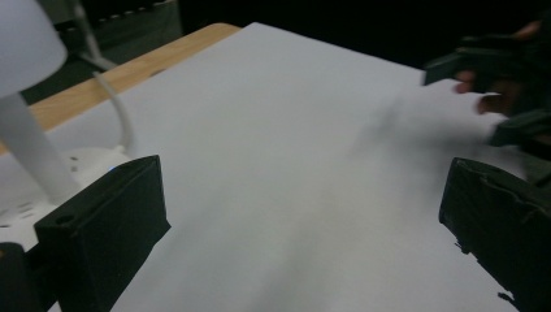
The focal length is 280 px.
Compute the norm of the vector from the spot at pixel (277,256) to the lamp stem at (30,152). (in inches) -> Straight line: 7.6 inches.
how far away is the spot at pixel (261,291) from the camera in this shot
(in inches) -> Maybe 8.5 inches.
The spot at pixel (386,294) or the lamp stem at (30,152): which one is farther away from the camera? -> That would be the spot at pixel (386,294).
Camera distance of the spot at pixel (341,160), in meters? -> 0.325 meters from the camera.
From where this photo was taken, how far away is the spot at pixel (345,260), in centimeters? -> Around 24.0 centimeters.
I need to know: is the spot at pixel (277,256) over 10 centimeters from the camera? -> Yes.
